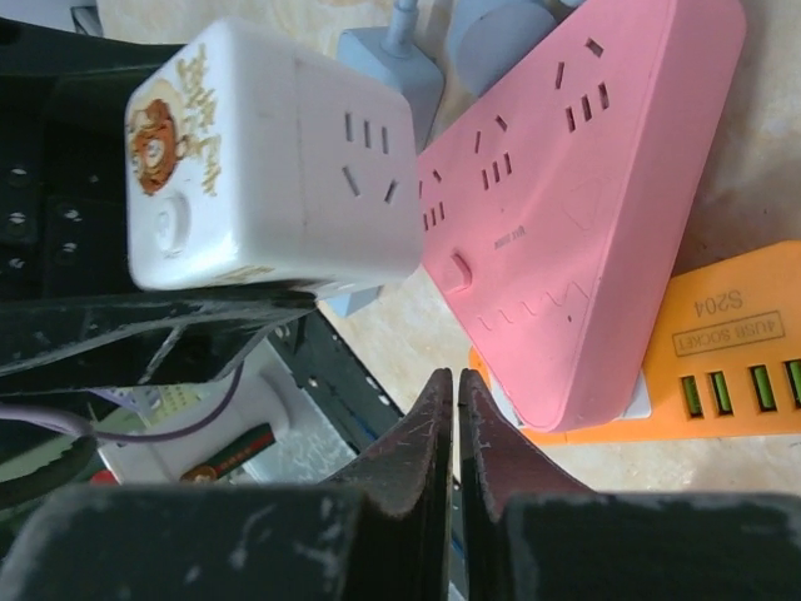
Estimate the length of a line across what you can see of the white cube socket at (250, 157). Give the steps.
True size: about 7.4 cm
Opposite edges: (128, 157), (414, 157)
Apparent size = 414 - 128 = 286 px
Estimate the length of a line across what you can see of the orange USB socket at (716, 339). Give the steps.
True size: about 4.9 cm
Opposite edges: (713, 264), (721, 436)
Apparent size = sqrt((721 - 713)^2 + (436 - 264)^2) = 172 px
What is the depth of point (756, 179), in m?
0.162
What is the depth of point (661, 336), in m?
0.167
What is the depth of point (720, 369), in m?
0.153
